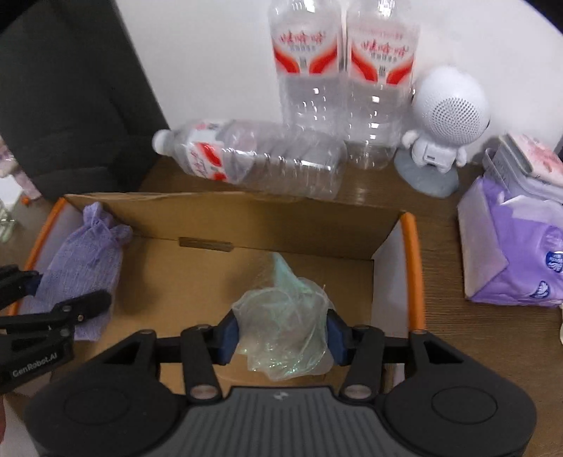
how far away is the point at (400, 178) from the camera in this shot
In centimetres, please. I'd say 25.4 centimetres.
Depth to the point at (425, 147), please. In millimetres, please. The camera is 220 millimetres from the point at (425, 147).
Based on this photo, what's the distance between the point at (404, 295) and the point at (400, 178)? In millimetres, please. It comes to 168 millimetres.
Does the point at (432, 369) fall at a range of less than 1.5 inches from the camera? No.
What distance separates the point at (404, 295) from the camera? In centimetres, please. 13.8 centimetres, roughly.
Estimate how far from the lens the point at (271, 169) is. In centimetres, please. About 21.3 centimetres from the camera.
